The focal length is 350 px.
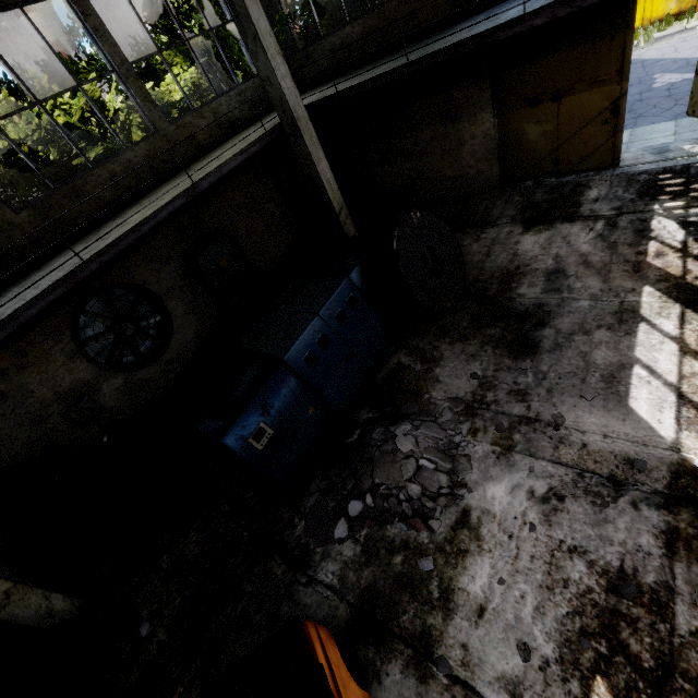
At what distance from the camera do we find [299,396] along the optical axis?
570 centimetres

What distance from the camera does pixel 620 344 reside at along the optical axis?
5496mm

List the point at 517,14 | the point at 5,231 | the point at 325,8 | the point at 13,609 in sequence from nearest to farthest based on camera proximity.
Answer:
the point at 13,609 → the point at 517,14 → the point at 5,231 → the point at 325,8

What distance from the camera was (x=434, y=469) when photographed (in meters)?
5.05

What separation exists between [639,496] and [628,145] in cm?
1066

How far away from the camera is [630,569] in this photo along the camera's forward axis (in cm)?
370

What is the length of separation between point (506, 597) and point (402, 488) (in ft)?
5.47

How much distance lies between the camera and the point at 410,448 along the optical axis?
5219 mm

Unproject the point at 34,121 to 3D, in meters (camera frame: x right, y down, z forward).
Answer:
(-10.00, -7.23, 11.09)

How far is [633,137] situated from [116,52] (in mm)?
13662

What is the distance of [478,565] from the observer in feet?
13.9

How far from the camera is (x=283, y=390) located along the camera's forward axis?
5.55 metres

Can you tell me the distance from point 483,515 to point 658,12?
23.2m

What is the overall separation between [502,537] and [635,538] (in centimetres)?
137

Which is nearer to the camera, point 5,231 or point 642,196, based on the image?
point 5,231

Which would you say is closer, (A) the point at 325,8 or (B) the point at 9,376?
(B) the point at 9,376

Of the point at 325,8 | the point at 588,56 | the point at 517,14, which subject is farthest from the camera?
the point at 325,8

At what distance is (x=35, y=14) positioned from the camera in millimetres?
58562

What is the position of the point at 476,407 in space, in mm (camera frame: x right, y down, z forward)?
(2079, 955, 5711)

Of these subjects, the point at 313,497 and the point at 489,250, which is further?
the point at 489,250

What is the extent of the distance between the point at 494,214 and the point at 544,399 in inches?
242

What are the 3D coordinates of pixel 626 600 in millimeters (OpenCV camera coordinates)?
(2827, 2560, 3555)

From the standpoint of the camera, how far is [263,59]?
7391mm
